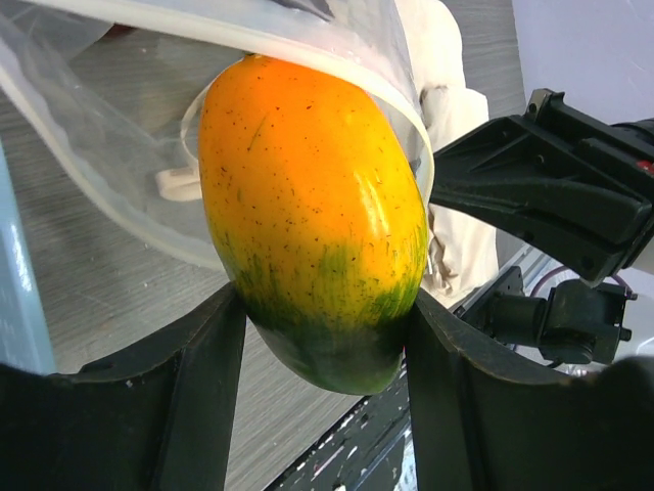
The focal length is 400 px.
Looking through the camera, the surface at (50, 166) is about 20.2cm away.
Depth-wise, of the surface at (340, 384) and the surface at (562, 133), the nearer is the surface at (340, 384).
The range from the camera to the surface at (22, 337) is 12.9cm.
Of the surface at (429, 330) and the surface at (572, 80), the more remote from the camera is the surface at (572, 80).
